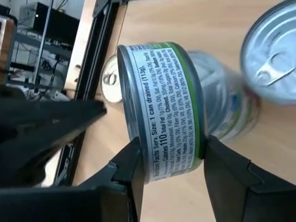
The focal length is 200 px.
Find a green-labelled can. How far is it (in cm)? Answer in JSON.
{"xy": [161, 111], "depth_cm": 8.8}
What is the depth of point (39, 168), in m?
0.140
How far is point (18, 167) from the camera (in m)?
0.108
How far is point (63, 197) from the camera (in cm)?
3.5
